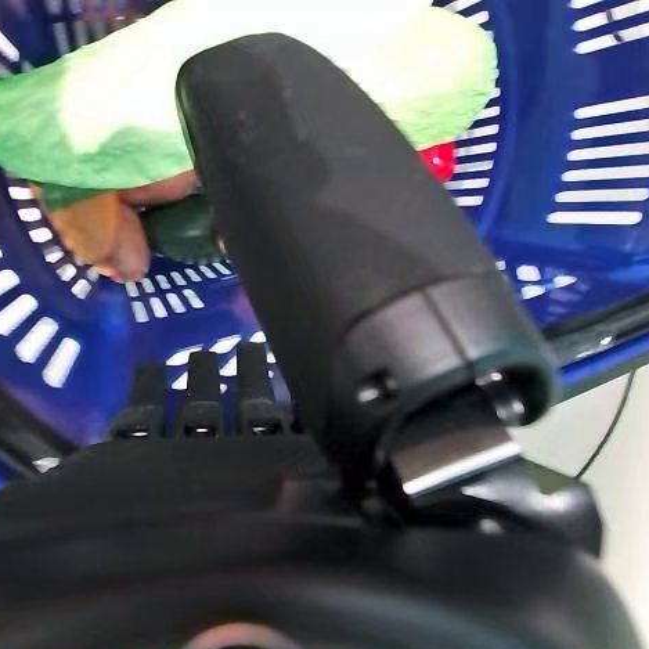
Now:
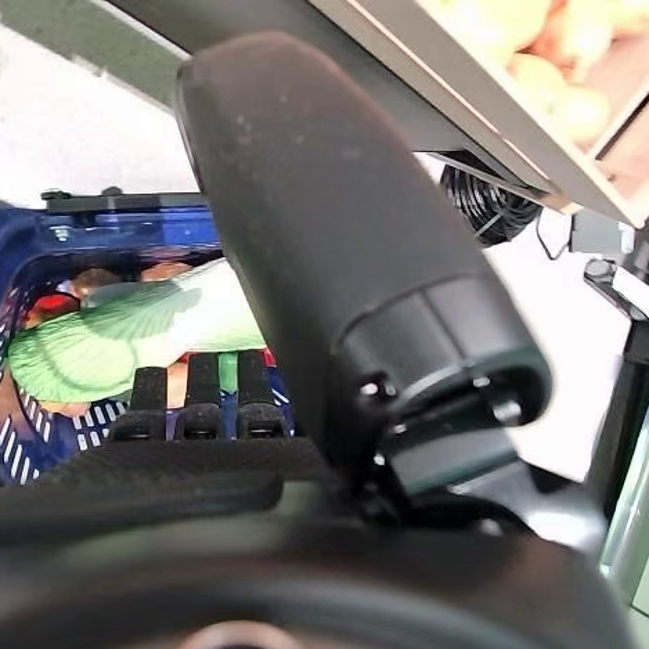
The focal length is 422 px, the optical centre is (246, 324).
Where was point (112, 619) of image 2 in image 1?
on the gripper
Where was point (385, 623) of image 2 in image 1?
on the gripper
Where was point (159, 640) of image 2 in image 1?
on the gripper
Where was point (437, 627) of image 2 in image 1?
on the gripper
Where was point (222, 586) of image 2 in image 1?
on the gripper
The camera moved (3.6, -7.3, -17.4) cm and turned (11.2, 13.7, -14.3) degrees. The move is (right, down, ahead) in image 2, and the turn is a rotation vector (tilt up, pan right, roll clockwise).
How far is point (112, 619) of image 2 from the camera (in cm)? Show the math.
In image 1: it moves with the camera, so can't triangulate
Depth by eye: about 4.5 cm
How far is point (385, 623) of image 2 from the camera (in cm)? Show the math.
In image 1: it moves with the camera, so can't triangulate
Depth by eye: about 4.3 cm
